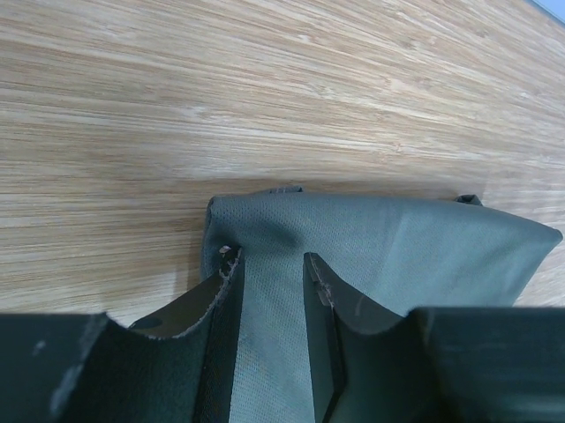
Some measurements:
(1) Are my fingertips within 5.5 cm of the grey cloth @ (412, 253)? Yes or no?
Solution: no
